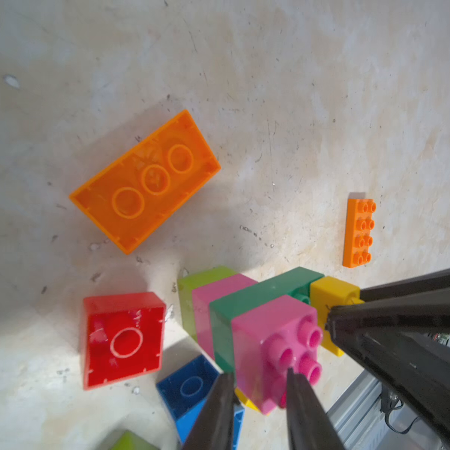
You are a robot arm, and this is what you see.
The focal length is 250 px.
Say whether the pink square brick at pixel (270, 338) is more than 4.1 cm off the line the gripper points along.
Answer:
No.
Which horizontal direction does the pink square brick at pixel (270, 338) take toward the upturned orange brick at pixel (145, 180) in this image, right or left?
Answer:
Left.
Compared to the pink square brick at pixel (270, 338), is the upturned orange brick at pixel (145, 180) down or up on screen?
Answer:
Up.
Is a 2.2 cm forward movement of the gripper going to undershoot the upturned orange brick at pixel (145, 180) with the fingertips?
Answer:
Yes.
